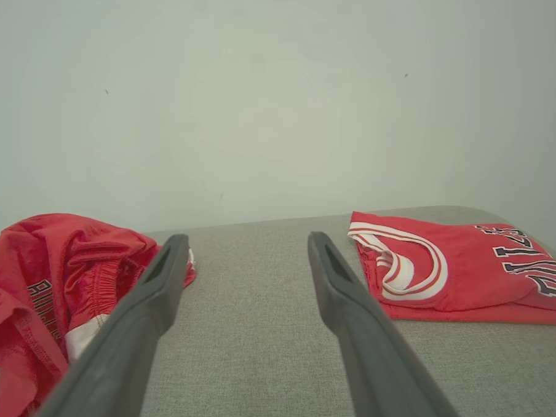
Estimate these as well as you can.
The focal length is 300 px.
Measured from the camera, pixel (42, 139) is 62.0cm away.
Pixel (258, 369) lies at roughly 23.9cm from the camera.
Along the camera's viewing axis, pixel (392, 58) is 58.0cm out.
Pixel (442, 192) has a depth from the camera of 66.7cm.
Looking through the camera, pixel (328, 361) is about 24.5cm away.
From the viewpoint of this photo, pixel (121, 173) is 64.7cm away.
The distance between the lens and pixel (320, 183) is 66.0cm.
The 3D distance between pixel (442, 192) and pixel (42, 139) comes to 87.2cm.
